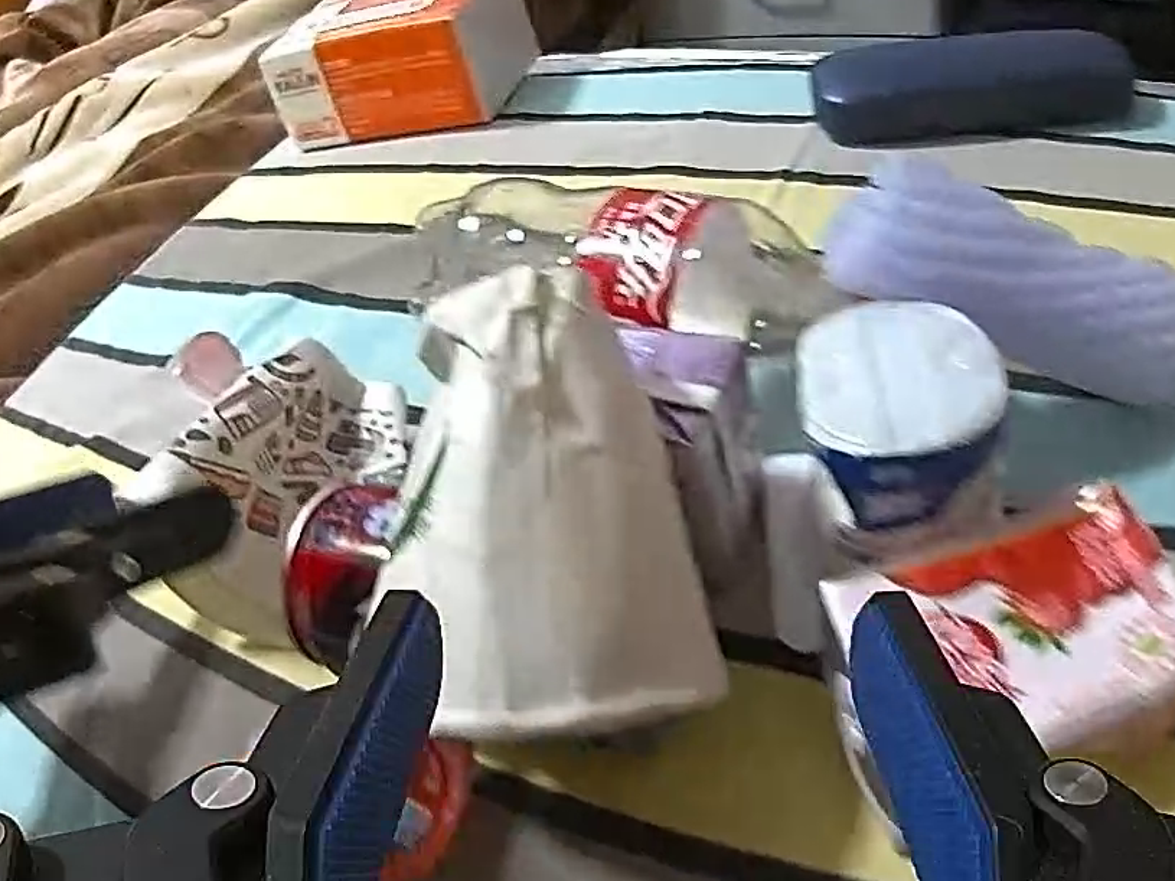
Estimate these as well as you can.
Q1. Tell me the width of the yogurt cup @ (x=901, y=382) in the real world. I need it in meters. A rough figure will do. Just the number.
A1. 0.04

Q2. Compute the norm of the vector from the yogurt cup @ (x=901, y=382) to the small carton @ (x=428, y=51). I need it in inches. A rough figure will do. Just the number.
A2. 13

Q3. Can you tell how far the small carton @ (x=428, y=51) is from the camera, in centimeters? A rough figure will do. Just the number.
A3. 41

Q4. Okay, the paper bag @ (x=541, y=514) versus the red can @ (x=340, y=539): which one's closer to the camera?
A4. paper bag

